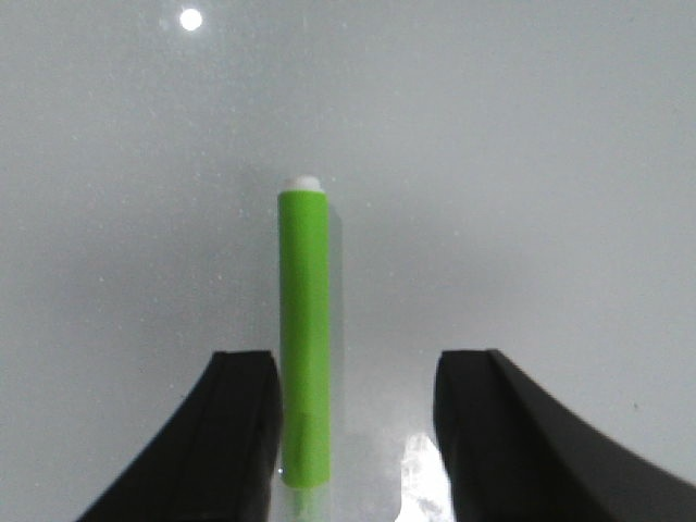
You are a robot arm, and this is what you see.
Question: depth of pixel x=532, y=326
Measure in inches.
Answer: roughly 7.0 inches

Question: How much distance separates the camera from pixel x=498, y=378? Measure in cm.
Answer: roughly 10.0 centimeters

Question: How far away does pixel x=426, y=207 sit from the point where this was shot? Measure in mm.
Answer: roughly 181 millimeters

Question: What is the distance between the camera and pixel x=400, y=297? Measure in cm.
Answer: roughly 18.0 centimeters

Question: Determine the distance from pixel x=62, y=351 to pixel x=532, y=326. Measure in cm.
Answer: roughly 15.6 centimeters

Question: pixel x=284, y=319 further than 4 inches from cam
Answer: yes

